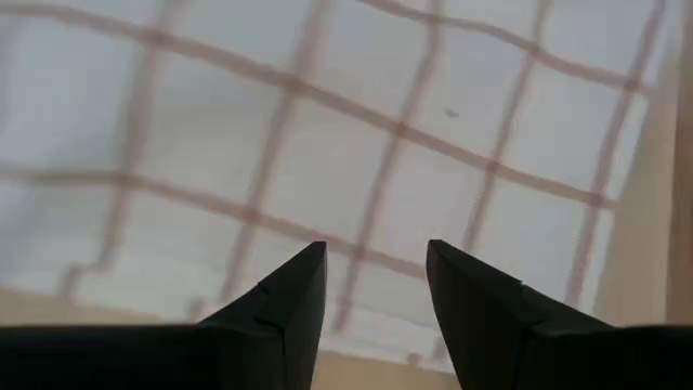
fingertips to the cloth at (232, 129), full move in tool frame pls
Left: 0.066 m, up: 0.029 m, forward: 0.070 m

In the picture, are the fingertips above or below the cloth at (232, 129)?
Below

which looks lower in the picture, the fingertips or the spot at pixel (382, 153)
The fingertips

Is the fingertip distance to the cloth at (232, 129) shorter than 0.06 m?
No

